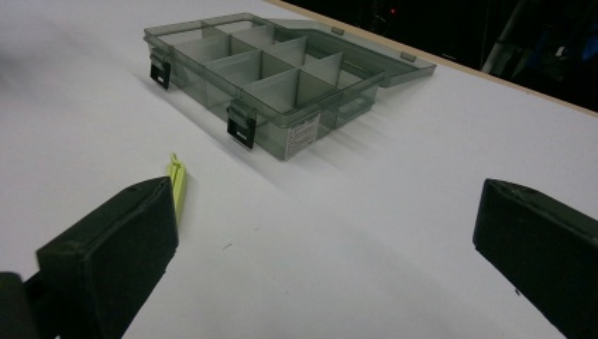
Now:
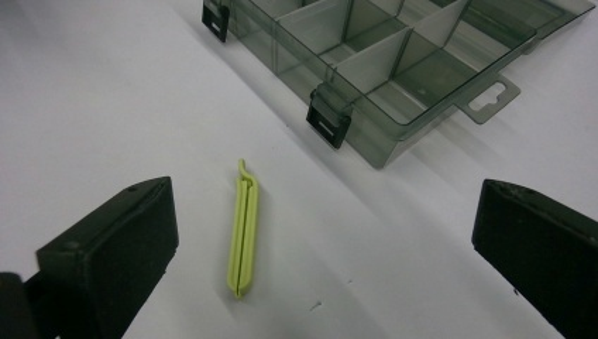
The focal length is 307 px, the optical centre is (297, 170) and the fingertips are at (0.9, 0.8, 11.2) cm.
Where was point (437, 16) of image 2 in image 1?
[318, 64]
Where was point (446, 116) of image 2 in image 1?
[334, 127]
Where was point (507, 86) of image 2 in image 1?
[365, 100]
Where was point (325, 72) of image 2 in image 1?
[235, 92]
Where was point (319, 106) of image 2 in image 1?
[233, 117]
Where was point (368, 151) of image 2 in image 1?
[275, 150]
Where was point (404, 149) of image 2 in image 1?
[301, 146]
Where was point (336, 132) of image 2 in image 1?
[247, 134]
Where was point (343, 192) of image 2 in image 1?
[254, 176]
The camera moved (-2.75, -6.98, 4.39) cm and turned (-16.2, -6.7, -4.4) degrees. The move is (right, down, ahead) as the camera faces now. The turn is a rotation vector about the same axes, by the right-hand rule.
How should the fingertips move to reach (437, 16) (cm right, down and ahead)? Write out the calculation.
Match in image 1: (318, 64)
Lens distortion: small
Without the rotation = (318, 64) rotated by (16.2, 6.7, 4.4) degrees = (374, -46)
Disparity in x = 374 - 437 = -63 px
Pixels from centre = 374 - 297 = 77 px
Depth = (focal length * move right - pixels from centre * move ahead) / disparity = (307 * (-2.75) - 77 * 4.39) / (-63) = (-844.25 - 338.03) / (-63) = -1182.28 / (-63) = 18.8 cm
Right of the camera = (x - centre x) * depth / focal length = (437 - 297) * 18.8 / 307 = 8.6 cm
Down from the camera = (y - centre y) * depth / focal length = (16 - 170) * 18.8 / 307 = -9.4 cm
Offset = (right, down, depth) - fingertips = (8.6, -9.4, 18.8) - (0.9, 0.8, 11.2) = (7.7, -10.2, 7.6) cm
Between the fingers? no
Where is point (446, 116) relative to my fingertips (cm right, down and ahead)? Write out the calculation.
Match in image 1: (334, 127)
Lens distortion: small
Without the rotation = (334, 127) rotated by (16.2, 6.7, 4.4) degrees = (383, 35)
Disparity in y = 35 - 116 = -81 px
Pixels from centre = 35 - 170 = -135 px
Depth = (focal length * move down - pixels from centre * move ahead) / disparity = (307 * (-6.98) - (-135) * 4.39) / (-81) = (-2142.86 - (-592.65)) / (-81) = -1550.21 / (-81) = 19.1 cm
Right of the camera = (x - centre x) * depth / focal length = (446 - 297) * 19.1 / 307 = 9.3 cm
Down from the camera = (y - centre y) * depth / focal length = (116 - 170) * 19.1 / 307 = -3.4 cm
Offset = (right, down, depth) - fingertips = (9.3, -3.4, 19.1) - (0.9, 0.8, 11.2) = (8.4, -4.2, 7.9) cm
Between the fingers? no
